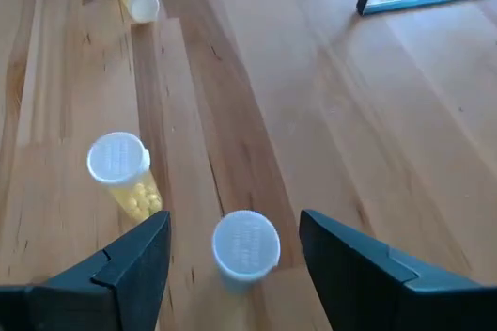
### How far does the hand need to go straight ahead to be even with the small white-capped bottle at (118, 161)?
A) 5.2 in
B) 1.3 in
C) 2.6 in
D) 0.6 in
B)

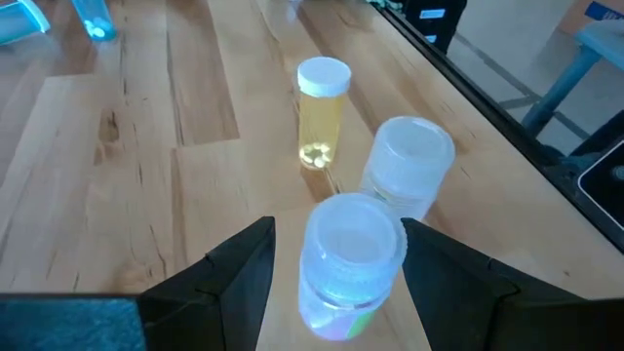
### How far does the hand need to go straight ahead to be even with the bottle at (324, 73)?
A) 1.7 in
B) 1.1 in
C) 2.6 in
C)

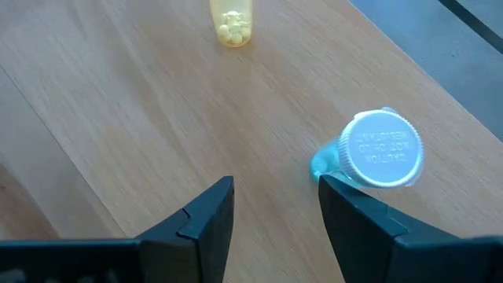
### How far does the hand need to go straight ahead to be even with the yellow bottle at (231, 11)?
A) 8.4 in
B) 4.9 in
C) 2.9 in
C)

